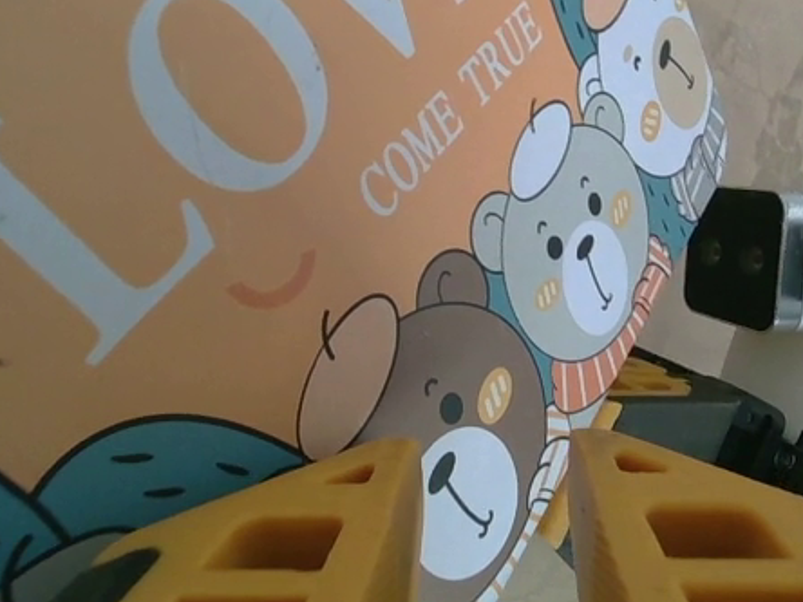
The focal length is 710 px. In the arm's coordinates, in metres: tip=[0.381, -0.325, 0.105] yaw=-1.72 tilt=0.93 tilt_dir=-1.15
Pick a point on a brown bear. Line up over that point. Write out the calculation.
Brown bear: at (427, 409)
Spot straight below the gripper: (420, 439)
Error right in the picture ≈ 0.001 m
Error up in the picture ≈ 0.004 m
Picture right, in the arm's axes = (cos(yaw), sin(yaw)) = (cos(-1.72), sin(-1.72)) = (-0.149, -0.989)
Picture up, in the arm's axes = (-sin(yaw), cos(yaw)) = (0.989, -0.149)
Move = error right × picture right + error up × picture up = 0.001 × (-0.149, -0.989) + 0.004 × (0.989, -0.149) = (0.004, -0.002) m
Target = tip + move = (0.381, -0.325) + (0.004, -0.002) = (0.385, -0.327) m
Distance to move = √(0.004² + (-0.002)²) = 0.004 m
Lined up before moving (within 0.02 m)? 0.004 < 0.02, so yes
